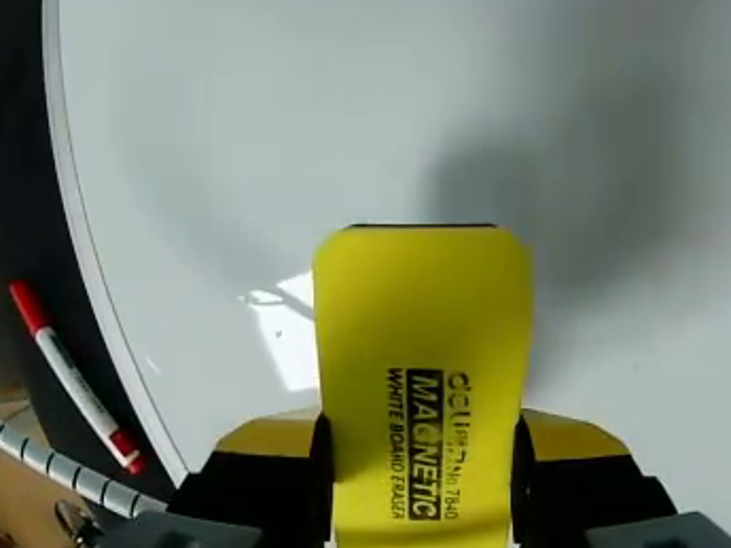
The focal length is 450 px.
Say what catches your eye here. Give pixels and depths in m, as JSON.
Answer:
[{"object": "eraser", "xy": [422, 405], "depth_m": 0.098}]

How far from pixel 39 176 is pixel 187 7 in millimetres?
141

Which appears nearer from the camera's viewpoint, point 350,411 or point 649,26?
point 350,411

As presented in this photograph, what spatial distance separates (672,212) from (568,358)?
0.079 meters

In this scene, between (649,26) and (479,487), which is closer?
(479,487)

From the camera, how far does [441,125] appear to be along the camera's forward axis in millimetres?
170

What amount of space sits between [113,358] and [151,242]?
0.078 meters

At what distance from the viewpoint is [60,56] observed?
20.0 cm

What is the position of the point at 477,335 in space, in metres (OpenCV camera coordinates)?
(0.023, 0.013, 0.091)

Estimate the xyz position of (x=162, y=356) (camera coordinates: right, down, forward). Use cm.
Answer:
(-10.8, 4.5, 21.6)

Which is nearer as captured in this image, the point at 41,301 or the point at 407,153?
the point at 407,153

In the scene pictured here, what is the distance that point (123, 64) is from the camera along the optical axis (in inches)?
7.55

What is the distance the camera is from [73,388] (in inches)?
9.21

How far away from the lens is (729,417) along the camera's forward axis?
16.8 cm

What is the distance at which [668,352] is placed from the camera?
0.169 metres

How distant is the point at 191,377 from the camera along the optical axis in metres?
0.215

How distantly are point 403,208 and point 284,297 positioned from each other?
0.065 metres

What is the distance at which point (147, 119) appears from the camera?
19.4cm
